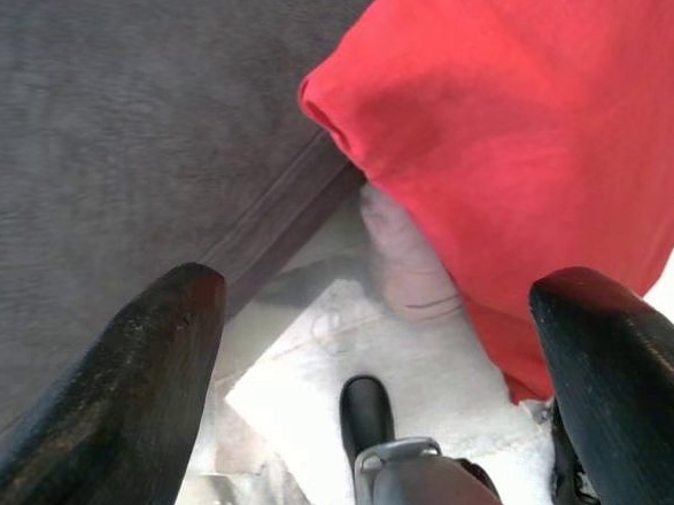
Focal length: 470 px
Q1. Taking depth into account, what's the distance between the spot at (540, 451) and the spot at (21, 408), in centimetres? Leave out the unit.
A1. 61.9

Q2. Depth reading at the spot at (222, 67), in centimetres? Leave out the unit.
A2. 24.7

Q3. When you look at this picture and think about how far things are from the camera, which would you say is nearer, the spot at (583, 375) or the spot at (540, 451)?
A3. spot at (583, 375)

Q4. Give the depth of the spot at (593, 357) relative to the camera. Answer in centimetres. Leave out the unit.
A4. 7.5

